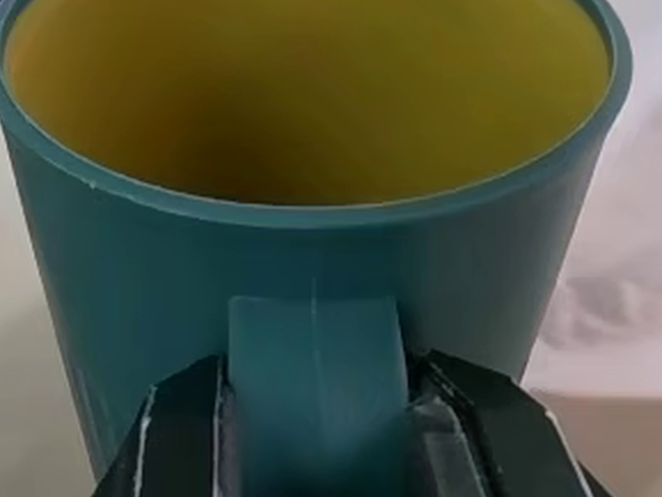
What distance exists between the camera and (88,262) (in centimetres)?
9.1

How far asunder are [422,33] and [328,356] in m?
0.061

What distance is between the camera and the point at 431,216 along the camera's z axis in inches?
3.25

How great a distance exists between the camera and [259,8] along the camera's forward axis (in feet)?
0.422

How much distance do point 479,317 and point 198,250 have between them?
3.0cm

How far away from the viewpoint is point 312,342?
8.1 centimetres

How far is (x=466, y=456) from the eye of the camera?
0.072 m

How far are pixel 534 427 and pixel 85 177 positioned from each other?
0.150ft

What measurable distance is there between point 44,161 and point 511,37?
61 mm

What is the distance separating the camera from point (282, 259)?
83mm

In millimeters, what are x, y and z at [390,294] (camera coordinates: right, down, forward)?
(5, 4, 86)

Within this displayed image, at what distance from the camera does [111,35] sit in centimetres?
11.8

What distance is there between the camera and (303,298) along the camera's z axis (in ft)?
0.280

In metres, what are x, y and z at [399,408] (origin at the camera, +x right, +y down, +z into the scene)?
(0.006, 0.014, 0.078)

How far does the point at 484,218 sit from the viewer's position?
86mm

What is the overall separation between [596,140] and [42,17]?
0.213 feet

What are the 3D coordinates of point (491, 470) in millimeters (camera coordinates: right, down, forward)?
(12, 17, 69)
